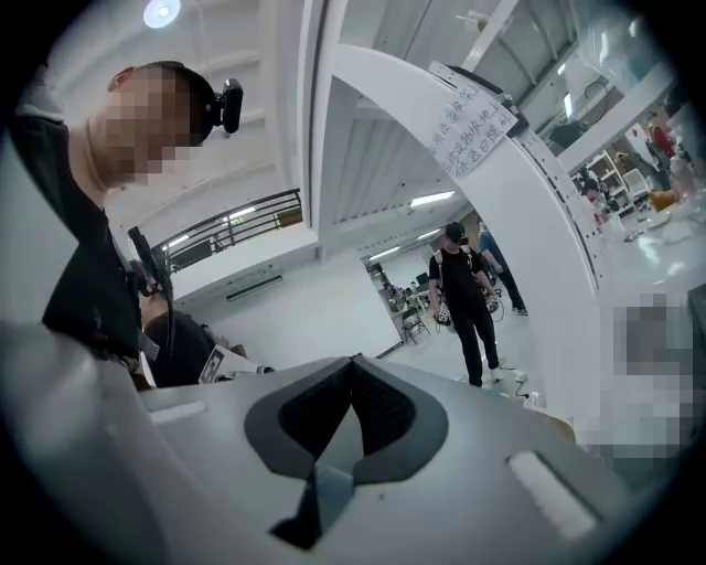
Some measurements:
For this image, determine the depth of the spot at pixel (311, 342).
Its depth is about 321 cm.
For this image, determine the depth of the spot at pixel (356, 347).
Its depth is about 338 cm.
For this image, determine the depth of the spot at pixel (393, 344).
Its depth is about 355 cm.
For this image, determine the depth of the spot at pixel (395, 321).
Its depth is about 374 cm.
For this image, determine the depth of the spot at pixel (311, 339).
Its depth is about 323 cm.
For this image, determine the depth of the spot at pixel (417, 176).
Its depth is about 255 cm.
